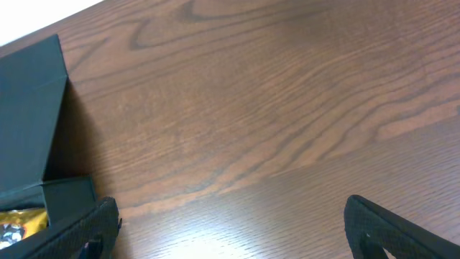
**To get the tool pointing straight at the yellow packet at (21, 222), which way do I go and by how much, in centimetres? A rough figure will do. Spell it out.**
Left by thirty centimetres; down by nineteen centimetres

**depth from camera for the yellow packet at (21, 222)
[centimetres] A rough figure will do. Spell it out.**
Thirty-three centimetres

